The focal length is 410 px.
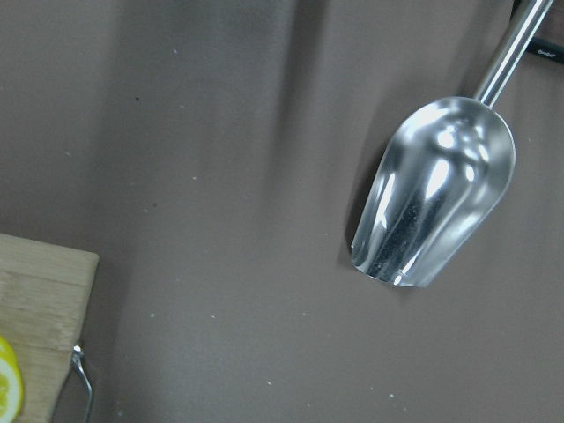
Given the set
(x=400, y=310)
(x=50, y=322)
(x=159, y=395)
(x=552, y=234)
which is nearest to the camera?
(x=50, y=322)

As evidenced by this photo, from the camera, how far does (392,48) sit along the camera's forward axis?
32.7 centimetres

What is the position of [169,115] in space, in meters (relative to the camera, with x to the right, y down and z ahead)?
(-0.082, -0.069, 0.294)

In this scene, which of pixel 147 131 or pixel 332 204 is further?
pixel 332 204

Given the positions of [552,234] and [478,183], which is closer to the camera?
[478,183]

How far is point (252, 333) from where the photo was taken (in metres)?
0.311

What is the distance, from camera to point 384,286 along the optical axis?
13.09 inches

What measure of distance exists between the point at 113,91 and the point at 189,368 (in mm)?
208

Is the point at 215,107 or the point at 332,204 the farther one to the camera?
the point at 332,204

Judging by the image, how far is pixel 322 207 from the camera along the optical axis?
0.320 metres

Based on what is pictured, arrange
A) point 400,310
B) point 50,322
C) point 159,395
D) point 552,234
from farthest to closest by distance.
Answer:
point 552,234 > point 400,310 > point 159,395 > point 50,322

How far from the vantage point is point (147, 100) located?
29.1 cm

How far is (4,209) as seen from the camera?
0.274 metres

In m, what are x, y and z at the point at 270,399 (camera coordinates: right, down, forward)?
(-0.010, 0.147, 0.316)

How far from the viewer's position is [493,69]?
292mm

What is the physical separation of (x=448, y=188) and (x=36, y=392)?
0.322 metres

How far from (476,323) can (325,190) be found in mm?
177

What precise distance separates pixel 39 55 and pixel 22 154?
0.224ft

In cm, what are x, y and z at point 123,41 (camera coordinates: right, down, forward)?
(-11.2, -11.9, 28.7)

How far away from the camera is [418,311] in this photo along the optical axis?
339mm

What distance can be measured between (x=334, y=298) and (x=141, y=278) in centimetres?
14.8

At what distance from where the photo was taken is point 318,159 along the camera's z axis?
0.318 meters

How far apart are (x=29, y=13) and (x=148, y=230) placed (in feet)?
0.547
